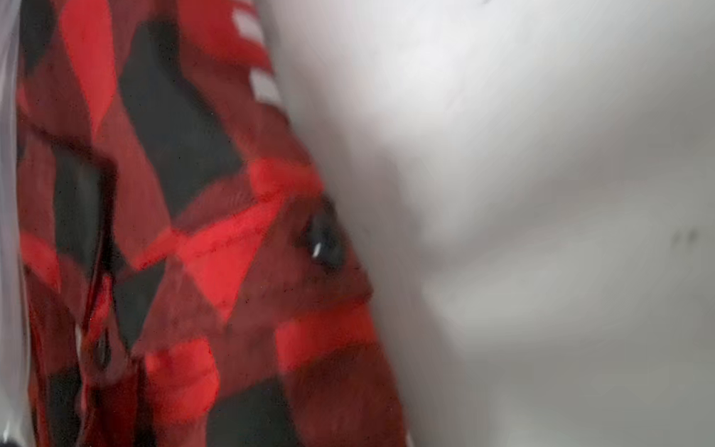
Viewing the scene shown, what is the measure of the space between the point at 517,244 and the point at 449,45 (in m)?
0.046

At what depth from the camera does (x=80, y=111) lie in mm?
155

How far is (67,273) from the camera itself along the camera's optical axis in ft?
0.495

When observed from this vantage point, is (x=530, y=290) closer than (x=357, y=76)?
Yes

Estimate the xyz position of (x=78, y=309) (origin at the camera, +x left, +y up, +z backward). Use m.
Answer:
(0.088, -0.026, -0.147)

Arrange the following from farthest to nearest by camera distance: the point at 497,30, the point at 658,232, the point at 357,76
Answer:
the point at 357,76, the point at 497,30, the point at 658,232

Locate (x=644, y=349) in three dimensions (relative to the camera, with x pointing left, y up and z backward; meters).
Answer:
(-0.053, -0.022, -0.088)

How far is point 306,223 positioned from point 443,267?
1.33 inches

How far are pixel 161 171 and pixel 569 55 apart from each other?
0.316 ft

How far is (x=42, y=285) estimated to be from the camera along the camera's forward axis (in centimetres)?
16.3

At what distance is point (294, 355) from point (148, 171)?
2.43 inches

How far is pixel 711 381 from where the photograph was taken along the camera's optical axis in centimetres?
8.1

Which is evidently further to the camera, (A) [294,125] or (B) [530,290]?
(A) [294,125]

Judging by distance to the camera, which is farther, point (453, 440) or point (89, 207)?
point (89, 207)

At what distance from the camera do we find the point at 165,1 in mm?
128

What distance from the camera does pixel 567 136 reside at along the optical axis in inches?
3.92

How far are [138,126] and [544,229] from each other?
10.3 centimetres

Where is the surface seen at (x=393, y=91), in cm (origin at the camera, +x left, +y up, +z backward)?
(-0.9, 3.0, -12.5)

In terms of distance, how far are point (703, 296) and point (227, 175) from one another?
0.096 m

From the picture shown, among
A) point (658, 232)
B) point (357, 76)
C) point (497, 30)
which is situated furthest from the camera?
point (357, 76)

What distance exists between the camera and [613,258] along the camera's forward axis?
3.63 inches

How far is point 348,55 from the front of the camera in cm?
13.5

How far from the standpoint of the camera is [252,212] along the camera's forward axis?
0.350 ft
